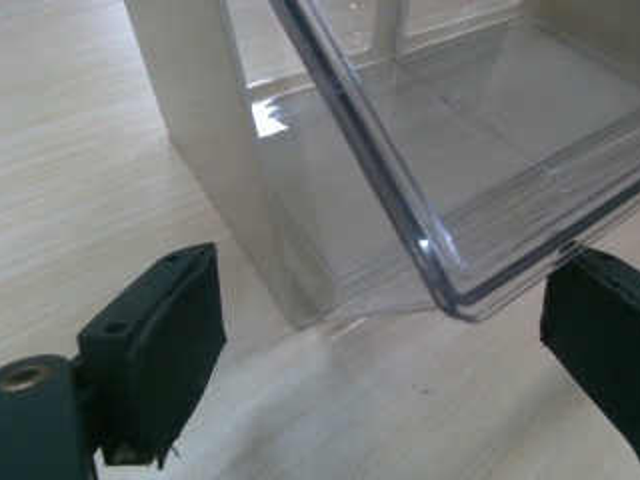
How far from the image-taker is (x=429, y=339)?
0.494 feet

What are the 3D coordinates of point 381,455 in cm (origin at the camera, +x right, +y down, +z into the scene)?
(1.8, 6.4, 12.8)

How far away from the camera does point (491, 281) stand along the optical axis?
7.2 cm

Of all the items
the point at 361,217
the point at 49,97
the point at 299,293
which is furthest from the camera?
the point at 49,97

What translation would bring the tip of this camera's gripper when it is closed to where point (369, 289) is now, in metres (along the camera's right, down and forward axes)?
(0.003, 0.011, 0.049)

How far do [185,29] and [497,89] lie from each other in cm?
18.6

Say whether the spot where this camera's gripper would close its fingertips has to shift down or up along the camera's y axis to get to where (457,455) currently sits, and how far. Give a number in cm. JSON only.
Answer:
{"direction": "down", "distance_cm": 5.7}

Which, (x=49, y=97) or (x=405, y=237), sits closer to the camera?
(x=405, y=237)

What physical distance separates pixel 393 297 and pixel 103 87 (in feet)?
0.63

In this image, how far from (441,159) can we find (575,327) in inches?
5.17

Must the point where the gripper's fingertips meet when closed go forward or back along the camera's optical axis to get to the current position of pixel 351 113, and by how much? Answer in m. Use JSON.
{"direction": "back", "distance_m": 0.042}

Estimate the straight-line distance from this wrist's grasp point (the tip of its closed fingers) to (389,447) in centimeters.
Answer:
5.7

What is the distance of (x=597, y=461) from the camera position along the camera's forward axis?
12.6 centimetres

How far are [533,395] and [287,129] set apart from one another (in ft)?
0.51

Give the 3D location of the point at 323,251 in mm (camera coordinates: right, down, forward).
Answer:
(1, 4, 171)

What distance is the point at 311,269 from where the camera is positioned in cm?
16.2

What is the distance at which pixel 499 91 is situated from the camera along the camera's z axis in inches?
9.36

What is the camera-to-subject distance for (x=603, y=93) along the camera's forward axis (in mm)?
240

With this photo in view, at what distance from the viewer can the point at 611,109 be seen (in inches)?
9.10

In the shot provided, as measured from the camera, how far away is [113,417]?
6.7cm

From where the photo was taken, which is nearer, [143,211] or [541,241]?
[541,241]

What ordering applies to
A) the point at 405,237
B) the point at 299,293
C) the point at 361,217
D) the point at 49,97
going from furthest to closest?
the point at 49,97 > the point at 361,217 > the point at 299,293 > the point at 405,237

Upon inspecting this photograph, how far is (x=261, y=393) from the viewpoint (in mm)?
139

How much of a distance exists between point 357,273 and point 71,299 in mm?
104

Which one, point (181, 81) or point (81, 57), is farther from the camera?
point (81, 57)

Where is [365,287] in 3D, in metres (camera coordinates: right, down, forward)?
(0.017, 0.018, 0.162)

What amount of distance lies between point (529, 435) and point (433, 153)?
0.13 metres
